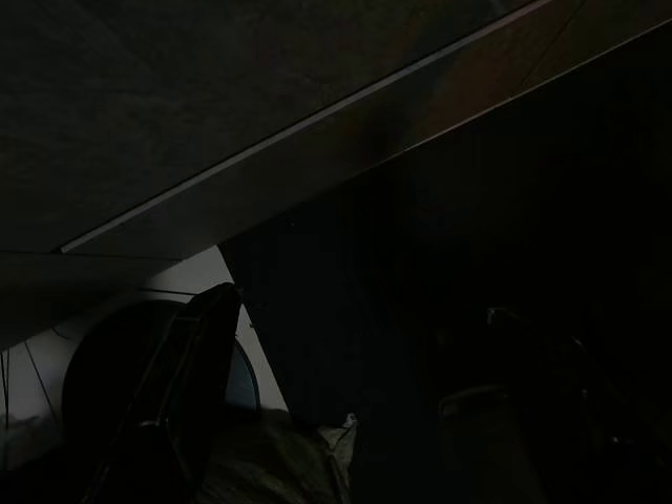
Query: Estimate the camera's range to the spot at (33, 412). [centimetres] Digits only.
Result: 64.9
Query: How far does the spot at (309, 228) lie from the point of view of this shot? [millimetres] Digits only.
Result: 627
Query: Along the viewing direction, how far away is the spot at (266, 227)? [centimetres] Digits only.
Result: 63.0
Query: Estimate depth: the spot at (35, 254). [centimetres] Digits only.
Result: 33.4
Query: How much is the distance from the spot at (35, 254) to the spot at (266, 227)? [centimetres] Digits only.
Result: 32.6
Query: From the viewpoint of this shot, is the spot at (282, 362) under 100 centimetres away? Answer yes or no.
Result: Yes
